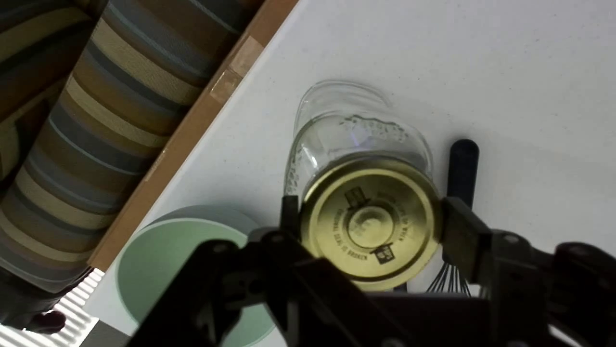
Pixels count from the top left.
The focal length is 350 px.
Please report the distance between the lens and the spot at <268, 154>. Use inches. 13.2 inches
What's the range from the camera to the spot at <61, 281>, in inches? 19.0 inches
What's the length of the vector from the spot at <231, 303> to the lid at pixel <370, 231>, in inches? 2.8 inches
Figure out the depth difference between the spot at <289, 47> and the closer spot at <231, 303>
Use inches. 7.4 inches
